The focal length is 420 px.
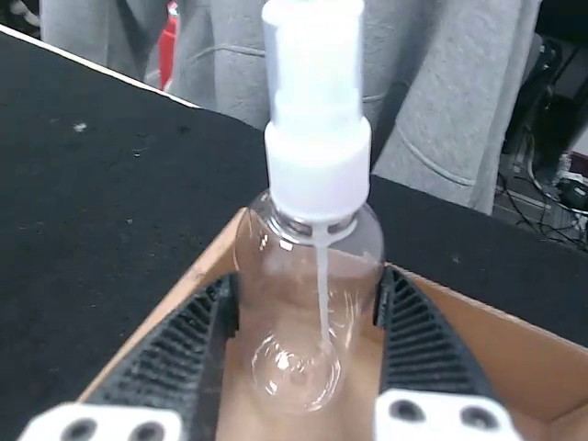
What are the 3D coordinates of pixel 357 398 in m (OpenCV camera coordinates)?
(0.030, 0.077, 0.178)

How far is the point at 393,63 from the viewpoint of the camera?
0.38 meters

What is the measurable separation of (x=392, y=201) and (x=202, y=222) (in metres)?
0.12

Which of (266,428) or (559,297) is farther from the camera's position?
(559,297)

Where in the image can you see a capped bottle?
(307, 266)

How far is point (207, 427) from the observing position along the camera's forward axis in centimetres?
8.9

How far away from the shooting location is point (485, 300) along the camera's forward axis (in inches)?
8.40

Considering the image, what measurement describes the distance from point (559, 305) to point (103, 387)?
0.22m

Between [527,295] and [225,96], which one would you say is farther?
[225,96]

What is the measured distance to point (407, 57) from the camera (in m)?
0.37

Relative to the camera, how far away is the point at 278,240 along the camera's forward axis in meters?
0.10

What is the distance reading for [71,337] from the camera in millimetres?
187

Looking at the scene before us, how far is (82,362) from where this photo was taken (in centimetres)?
18.0

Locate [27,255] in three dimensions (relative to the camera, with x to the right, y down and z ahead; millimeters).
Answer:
(-132, 20, 213)

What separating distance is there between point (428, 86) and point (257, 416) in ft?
1.00

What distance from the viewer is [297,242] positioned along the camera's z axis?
0.337 ft

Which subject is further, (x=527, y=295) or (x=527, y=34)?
(x=527, y=34)

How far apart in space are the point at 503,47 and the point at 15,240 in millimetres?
358
